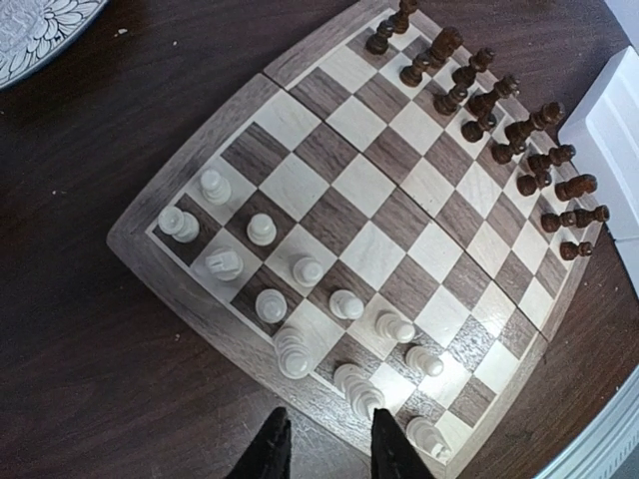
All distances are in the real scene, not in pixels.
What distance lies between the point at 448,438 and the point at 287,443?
0.17 metres

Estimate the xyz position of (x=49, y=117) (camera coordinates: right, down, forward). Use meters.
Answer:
(-0.218, -0.103, 0.186)

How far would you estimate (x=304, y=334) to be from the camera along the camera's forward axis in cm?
18.6

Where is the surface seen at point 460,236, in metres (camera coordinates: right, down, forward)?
(0.086, -0.009, 0.209)

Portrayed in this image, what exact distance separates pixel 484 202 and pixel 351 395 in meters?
0.15

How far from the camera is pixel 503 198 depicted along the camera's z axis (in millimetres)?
219

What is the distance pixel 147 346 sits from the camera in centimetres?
19.1

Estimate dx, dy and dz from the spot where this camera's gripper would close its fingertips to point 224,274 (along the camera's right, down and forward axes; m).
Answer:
(-0.050, -0.041, 0.060)

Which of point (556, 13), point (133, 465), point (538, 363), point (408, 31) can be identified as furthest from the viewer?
point (556, 13)

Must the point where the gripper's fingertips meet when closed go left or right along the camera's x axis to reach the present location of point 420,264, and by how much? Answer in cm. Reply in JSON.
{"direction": "right", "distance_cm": 5.5}

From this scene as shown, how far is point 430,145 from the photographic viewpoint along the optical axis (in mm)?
210

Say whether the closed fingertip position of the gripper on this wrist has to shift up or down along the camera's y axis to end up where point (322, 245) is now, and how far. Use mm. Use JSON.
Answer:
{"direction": "up", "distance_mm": 55}

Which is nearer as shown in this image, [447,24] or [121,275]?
[121,275]

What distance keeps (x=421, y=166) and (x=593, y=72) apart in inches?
13.70

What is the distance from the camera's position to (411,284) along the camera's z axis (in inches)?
7.87

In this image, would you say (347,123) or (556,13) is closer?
(347,123)

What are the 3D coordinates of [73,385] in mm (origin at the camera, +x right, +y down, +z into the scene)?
(-180, 96, 176)

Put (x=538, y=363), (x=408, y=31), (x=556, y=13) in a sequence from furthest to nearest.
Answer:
1. (x=556, y=13)
2. (x=538, y=363)
3. (x=408, y=31)

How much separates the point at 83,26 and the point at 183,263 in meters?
0.20

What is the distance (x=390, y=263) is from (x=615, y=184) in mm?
250

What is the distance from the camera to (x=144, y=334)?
191 mm

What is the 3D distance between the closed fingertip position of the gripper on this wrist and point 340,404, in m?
0.10

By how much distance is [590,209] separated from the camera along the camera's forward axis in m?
0.24

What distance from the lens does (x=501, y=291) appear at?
21.2cm

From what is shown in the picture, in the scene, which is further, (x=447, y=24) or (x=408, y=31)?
(x=447, y=24)

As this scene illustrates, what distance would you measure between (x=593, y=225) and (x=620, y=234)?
0.238ft

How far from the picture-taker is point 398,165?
0.20m
